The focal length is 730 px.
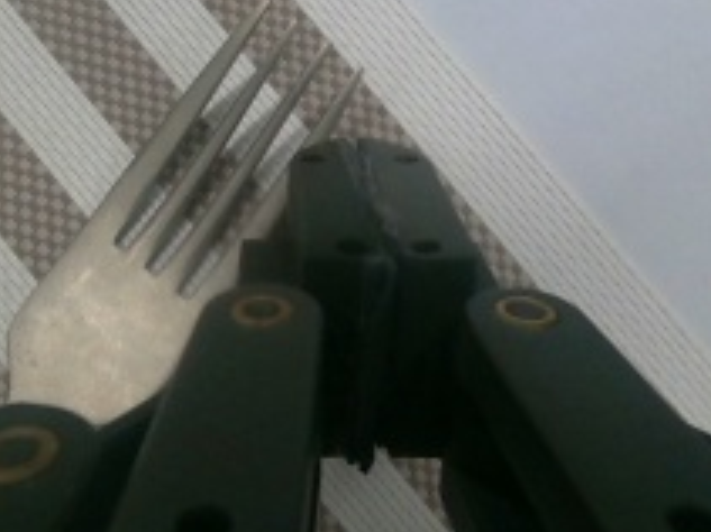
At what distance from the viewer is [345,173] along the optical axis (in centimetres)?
9.9

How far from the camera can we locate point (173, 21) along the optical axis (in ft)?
0.367

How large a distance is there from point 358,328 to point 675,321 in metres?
0.058

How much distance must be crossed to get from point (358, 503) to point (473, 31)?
0.247 feet

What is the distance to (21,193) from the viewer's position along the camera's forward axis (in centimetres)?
10.6

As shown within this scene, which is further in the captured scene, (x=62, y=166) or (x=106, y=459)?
(x=62, y=166)

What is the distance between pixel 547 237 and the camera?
0.380ft

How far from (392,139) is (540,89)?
25 millimetres

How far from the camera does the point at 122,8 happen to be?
111 millimetres

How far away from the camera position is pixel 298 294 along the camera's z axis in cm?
8.2

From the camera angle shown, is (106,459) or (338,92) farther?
(338,92)

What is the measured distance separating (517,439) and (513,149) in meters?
0.059

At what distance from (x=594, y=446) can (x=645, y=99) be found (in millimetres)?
75

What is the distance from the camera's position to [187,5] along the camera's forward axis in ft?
0.369

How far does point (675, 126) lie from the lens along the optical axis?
120 millimetres

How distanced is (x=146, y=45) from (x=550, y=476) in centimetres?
8.6

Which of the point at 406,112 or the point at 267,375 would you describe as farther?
the point at 406,112

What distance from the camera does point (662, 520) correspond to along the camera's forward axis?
0.056 metres

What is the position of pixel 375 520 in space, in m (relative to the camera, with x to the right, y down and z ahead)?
(0.003, 0.038, 0.108)

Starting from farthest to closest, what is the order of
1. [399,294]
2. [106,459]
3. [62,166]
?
[62,166] > [399,294] > [106,459]

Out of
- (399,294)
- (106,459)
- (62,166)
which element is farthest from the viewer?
(62,166)

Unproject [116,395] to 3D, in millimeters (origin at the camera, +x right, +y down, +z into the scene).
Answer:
(-33, 18, 98)

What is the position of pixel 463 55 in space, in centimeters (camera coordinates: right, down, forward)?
(1.7, -3.3, 11.7)
